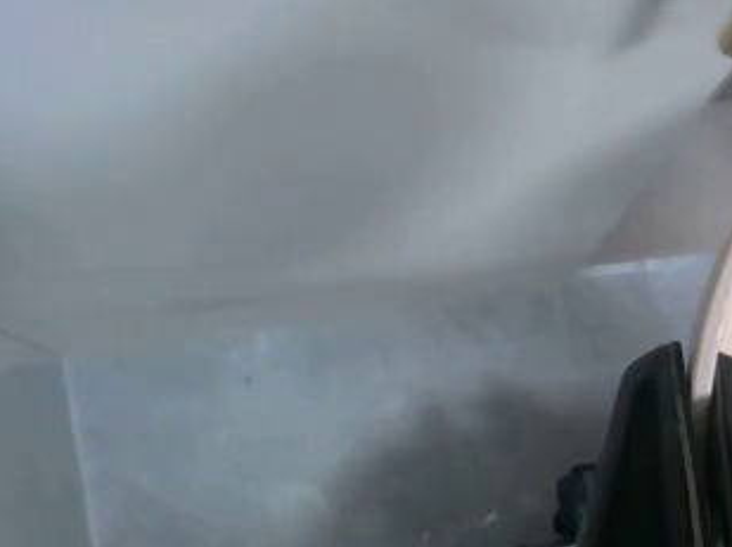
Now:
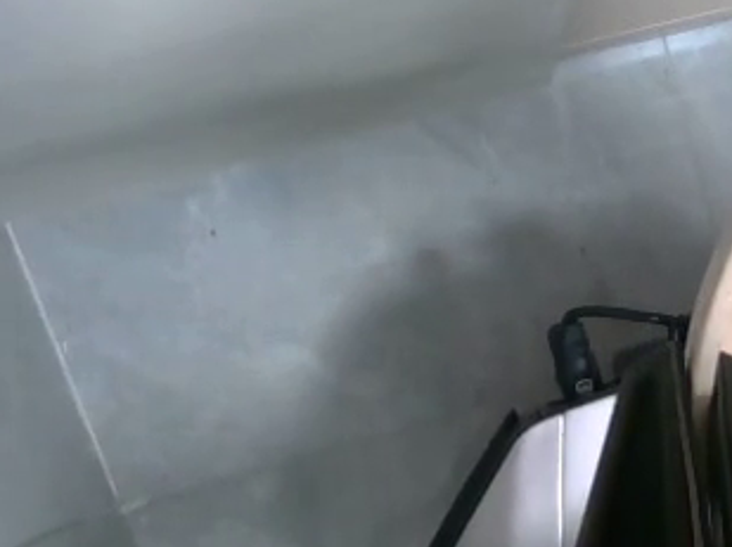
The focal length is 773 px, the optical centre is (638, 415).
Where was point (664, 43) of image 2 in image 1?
[642, 264]
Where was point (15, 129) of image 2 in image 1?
[165, 285]
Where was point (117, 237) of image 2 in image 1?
[162, 376]
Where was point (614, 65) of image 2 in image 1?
[602, 275]
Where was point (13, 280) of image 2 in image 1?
[63, 404]
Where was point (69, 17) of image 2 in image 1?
[277, 220]
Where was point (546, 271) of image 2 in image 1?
[531, 435]
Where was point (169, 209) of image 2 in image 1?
[214, 356]
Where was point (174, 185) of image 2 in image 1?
[227, 337]
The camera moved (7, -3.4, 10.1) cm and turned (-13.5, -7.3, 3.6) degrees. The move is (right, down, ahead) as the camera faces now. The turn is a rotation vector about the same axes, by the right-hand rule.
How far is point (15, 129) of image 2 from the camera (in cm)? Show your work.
In image 1: (165, 285)
Lens distortion: too large to triangulate
Depth ≈ 38.2 cm
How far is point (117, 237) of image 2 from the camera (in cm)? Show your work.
In image 1: (162, 376)
Lens distortion: too large to triangulate
Depth ≈ 59.7 cm
